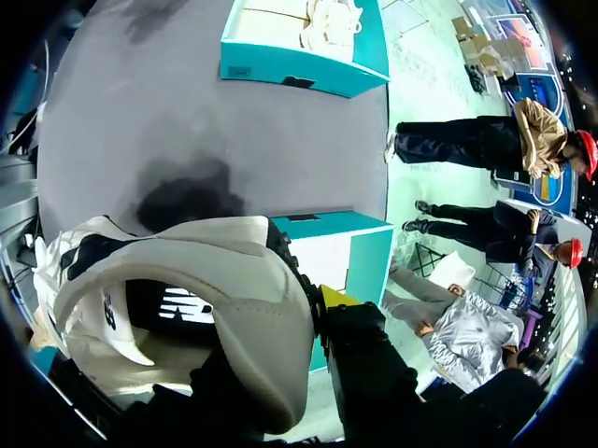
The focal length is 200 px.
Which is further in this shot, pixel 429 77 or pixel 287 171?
pixel 429 77

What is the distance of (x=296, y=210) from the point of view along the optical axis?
42.1 centimetres

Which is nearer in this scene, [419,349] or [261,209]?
[261,209]

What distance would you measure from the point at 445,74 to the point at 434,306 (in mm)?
2834

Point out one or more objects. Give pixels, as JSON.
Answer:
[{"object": "sneaker", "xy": [216, 290]}]

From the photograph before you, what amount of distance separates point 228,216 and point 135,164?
23.0 cm

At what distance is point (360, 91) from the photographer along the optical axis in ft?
1.154

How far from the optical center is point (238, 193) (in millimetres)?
372

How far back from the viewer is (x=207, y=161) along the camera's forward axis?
336 mm

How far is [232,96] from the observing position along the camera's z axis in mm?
321

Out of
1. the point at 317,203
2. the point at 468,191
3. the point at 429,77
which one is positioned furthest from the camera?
the point at 468,191

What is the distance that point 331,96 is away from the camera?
390 mm

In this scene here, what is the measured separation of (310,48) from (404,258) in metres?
1.967

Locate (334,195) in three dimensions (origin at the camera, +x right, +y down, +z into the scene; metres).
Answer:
(0.069, -0.045, 0.445)

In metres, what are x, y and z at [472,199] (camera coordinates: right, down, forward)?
(2.742, -0.258, 2.340)

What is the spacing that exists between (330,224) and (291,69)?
0.290 metres

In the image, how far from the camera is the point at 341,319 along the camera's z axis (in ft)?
0.246

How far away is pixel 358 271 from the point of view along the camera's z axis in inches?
17.80
